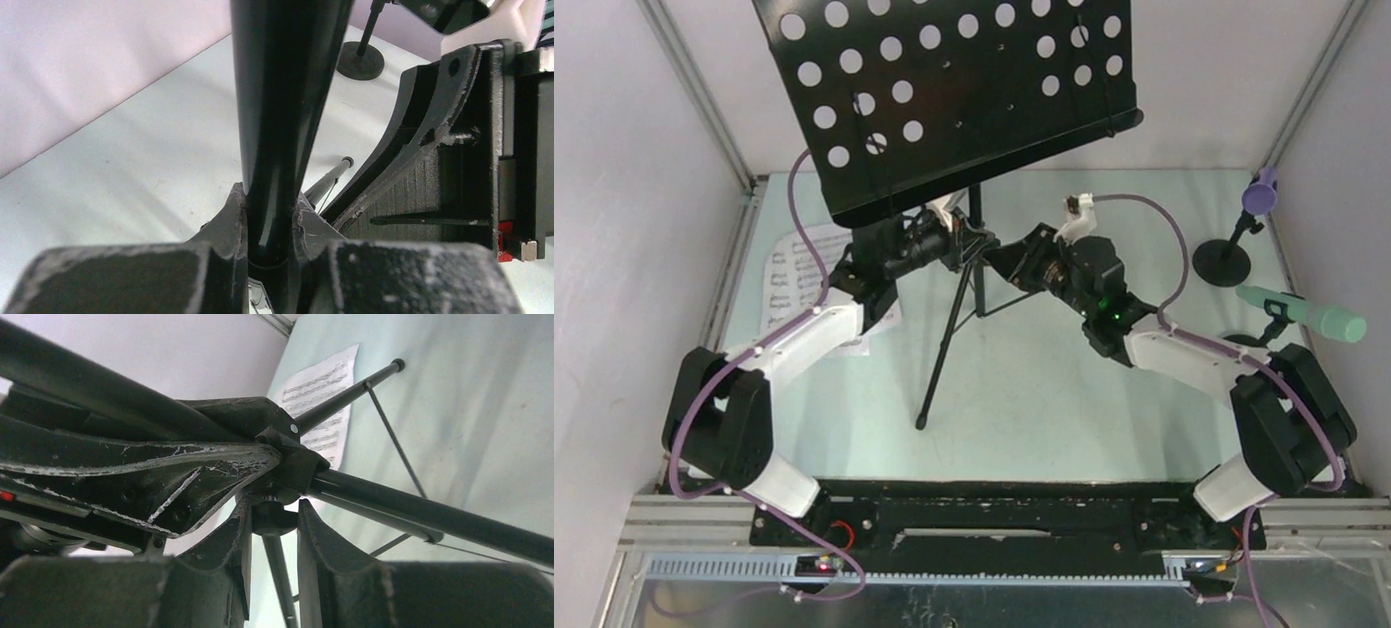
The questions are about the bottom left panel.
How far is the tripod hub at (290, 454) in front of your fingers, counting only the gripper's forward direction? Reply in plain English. Ignoring sideways offset, the tripod hub at (290, 454) is ahead of the fingertips along the gripper's pointing direction by 9 millimetres.
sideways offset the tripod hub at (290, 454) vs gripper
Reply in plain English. To be in line with the tripod hub at (290, 454), the fingertips should slide 7 millimetres right.
